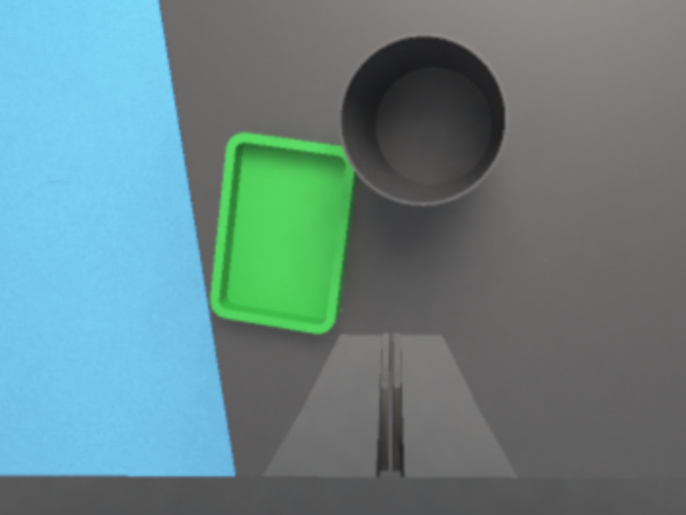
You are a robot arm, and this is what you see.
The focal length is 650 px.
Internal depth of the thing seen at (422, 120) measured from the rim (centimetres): 10.8
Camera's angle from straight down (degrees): 15
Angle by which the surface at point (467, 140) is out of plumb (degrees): 90
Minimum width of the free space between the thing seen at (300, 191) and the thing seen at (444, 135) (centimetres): 1.4
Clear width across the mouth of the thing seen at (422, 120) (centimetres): 8.2
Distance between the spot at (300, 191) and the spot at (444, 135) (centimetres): 10.5
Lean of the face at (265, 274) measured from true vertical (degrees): 90
